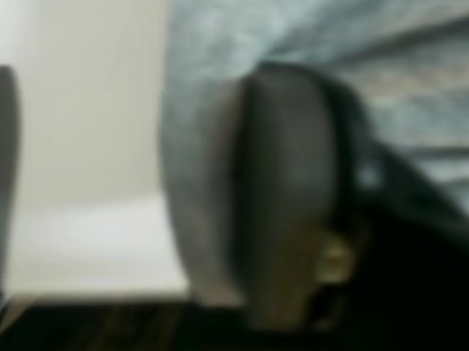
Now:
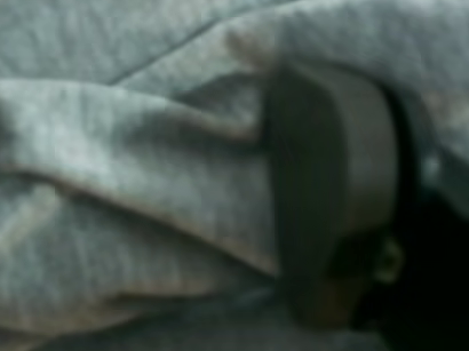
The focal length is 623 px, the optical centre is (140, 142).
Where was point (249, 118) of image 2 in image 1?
moved
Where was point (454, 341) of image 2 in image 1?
on the gripper
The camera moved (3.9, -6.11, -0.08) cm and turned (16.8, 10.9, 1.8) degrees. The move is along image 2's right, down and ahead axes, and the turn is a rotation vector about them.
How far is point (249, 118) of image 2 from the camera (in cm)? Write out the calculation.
Match in image 1: it moved, so can't triangulate
Estimated depth ≈ 10.7 cm
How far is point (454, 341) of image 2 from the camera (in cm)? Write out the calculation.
Match in image 1: it moves with the camera, so can't triangulate
Estimated depth ≈ 7.7 cm
